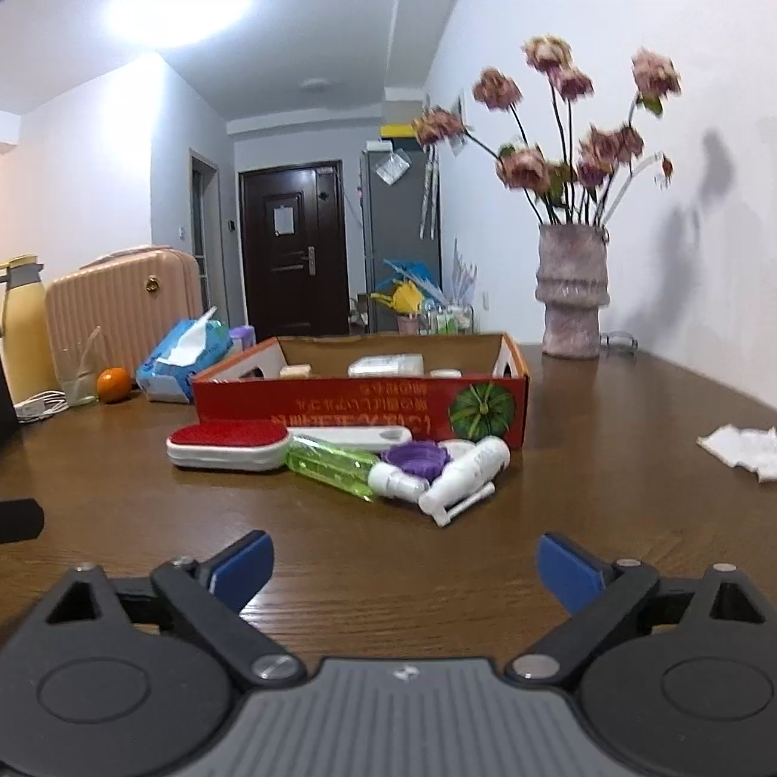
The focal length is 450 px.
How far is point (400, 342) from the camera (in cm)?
60.1
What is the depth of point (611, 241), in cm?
88.8
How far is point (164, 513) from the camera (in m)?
0.313
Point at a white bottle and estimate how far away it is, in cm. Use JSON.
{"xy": [464, 476], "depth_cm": 30.9}
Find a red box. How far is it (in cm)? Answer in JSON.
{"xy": [474, 406], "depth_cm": 38.8}
